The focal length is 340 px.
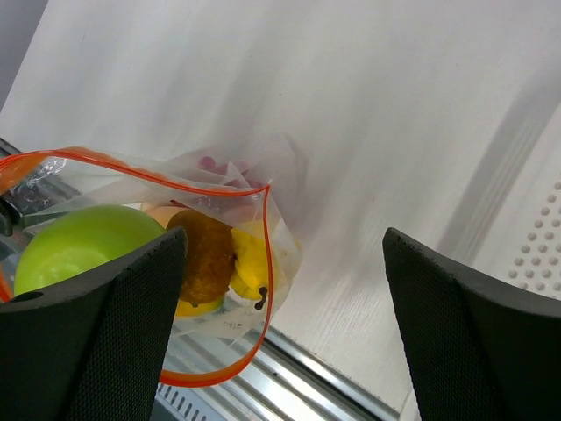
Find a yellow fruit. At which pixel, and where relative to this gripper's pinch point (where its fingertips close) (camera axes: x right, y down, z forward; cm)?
(250,267), offset (-2.0, 1.7, 6.3)

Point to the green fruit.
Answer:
(79, 241)

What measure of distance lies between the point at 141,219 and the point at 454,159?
0.917 feet

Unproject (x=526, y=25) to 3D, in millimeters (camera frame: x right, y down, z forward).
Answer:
(227, -175, 318)

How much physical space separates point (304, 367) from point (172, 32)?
0.46 meters

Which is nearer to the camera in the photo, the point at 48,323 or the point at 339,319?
the point at 48,323

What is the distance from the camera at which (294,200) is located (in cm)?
37.2

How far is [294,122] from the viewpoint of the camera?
0.39 meters

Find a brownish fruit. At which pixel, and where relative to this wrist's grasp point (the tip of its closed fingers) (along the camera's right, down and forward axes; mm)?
(207, 254), offset (-47, 9, 64)

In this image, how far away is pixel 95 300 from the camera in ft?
0.26

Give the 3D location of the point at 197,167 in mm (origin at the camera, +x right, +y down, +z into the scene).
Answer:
(-107, -56, 424)

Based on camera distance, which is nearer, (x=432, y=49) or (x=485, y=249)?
(x=485, y=249)

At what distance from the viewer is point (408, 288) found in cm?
11.4

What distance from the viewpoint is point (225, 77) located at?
42.8 cm

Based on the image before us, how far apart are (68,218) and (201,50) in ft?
1.13

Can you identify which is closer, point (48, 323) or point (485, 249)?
point (48, 323)

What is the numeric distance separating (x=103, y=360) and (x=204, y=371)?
0.34m

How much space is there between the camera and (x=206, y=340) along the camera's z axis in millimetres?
390

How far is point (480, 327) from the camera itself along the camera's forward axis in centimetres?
7.1

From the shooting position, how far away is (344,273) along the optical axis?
34.3 centimetres
